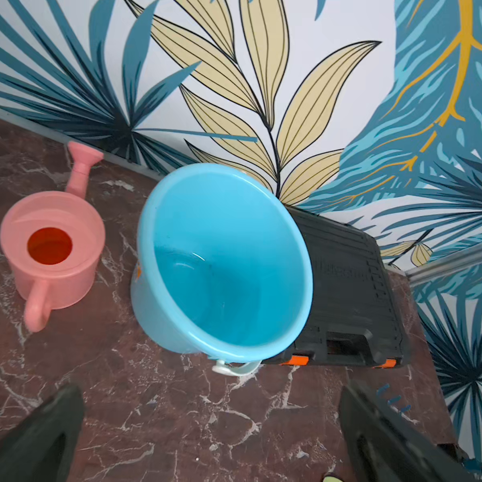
1. Given the gripper's current pointing direction, how far ahead of the fingertips is the pink watering can (centimeters)?
About 19.2 centimeters
2. sideways move needed to align with the pink watering can (centimeters)?
Left by 16.9 centimeters
